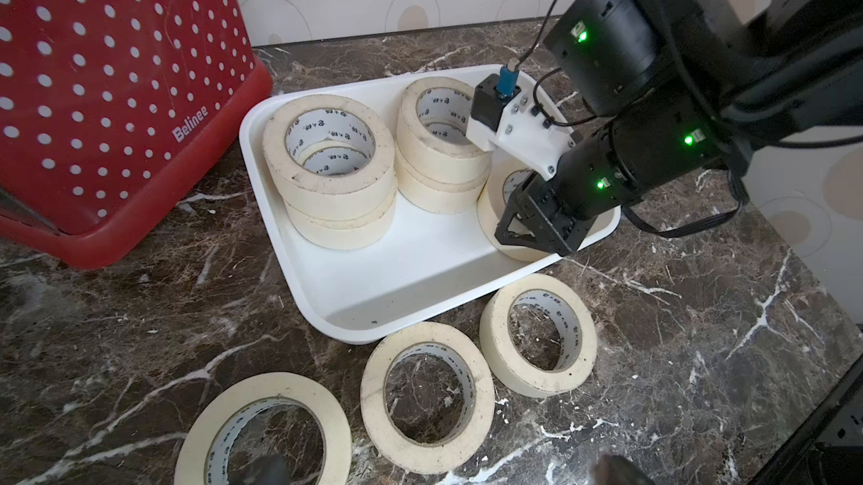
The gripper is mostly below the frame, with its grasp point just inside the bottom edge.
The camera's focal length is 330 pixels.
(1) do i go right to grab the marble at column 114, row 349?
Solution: no
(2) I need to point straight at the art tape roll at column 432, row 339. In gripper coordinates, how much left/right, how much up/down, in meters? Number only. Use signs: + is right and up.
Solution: [-0.007, -0.083]
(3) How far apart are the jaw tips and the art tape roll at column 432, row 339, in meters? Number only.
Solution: 0.198
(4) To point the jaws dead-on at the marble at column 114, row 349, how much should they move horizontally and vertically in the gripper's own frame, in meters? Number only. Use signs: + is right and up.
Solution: [-0.272, -0.077]
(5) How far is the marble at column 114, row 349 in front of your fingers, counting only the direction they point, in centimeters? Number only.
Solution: 15.7
